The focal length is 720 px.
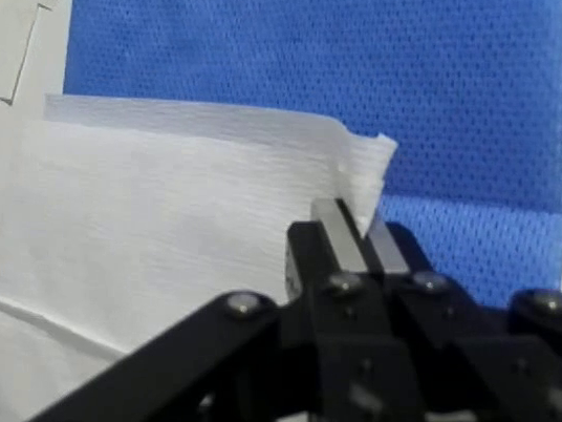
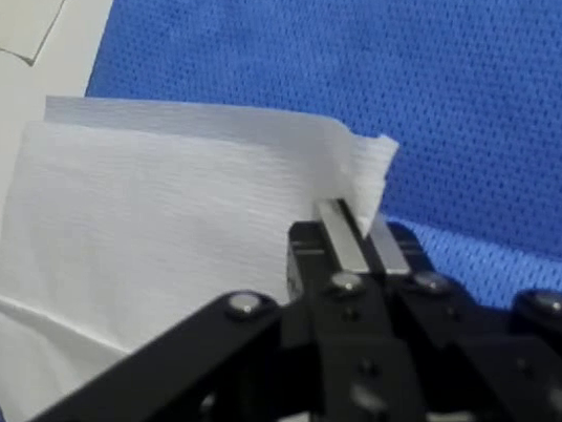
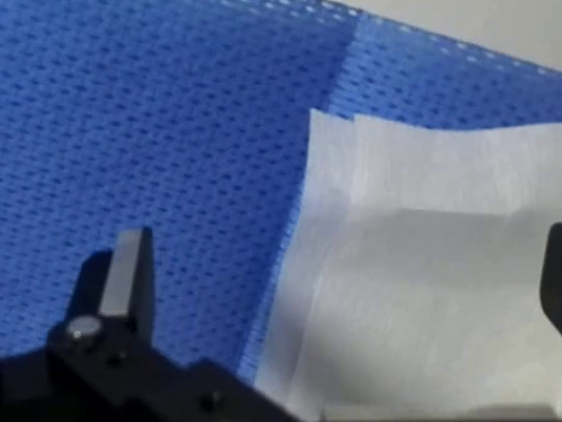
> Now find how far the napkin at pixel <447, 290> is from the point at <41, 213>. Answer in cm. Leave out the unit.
11.3
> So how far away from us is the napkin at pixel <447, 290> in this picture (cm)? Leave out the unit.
20.0
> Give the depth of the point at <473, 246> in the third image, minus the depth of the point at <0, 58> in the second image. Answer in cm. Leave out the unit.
-20.9
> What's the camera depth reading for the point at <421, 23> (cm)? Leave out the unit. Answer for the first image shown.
30.6
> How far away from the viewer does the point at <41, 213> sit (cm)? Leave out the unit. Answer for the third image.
19.5
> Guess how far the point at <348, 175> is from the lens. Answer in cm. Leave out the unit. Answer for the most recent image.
19.0
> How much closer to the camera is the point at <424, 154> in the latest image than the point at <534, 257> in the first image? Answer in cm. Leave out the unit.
9.4
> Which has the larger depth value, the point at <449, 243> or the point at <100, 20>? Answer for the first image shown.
point at <100, 20>
